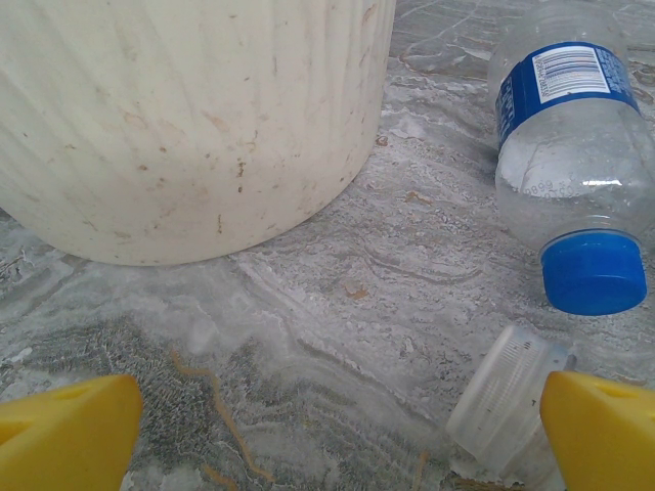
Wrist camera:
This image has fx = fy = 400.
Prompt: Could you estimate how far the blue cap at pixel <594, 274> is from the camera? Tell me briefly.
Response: Estimated at 13.3 centimeters.

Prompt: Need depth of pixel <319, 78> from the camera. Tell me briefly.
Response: 14.1 centimeters from the camera.

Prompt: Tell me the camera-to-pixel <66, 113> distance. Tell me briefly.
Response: Maybe 11.3 centimeters.

